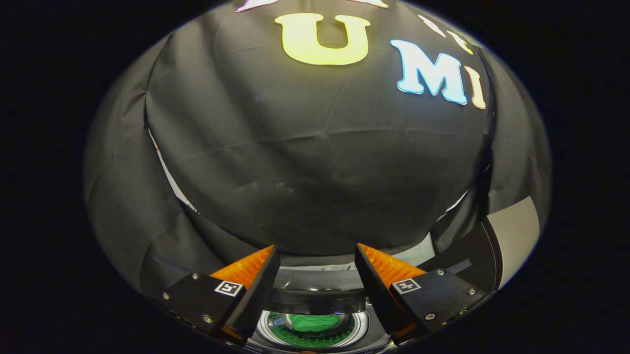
Euclidean pixel (x=356, y=86)–the black cloth wall at (x=315, y=162) = 336 millimeters
straight-line distance pixel (x=180, y=182) to the washing machine at (x=315, y=282) = 577 millimeters
the black cloth wall at (x=315, y=162) depth estimate = 565 millimeters
3D dist pixel (x=244, y=212) to pixel (x=304, y=86) = 584 millimeters
the washing machine at (x=315, y=282) z-depth = 267 millimeters
